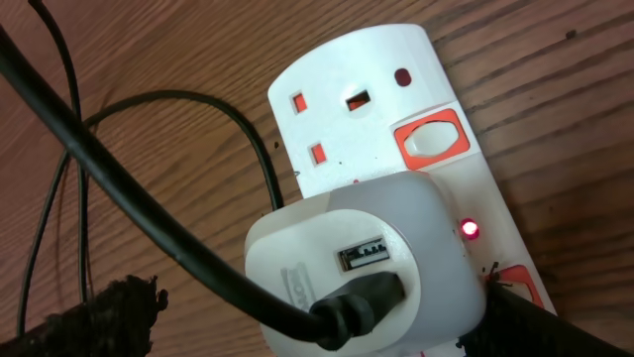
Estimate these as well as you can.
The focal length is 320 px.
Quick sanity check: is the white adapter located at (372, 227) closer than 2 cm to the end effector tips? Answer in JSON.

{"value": false}

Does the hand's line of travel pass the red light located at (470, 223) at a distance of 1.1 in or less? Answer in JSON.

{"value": false}

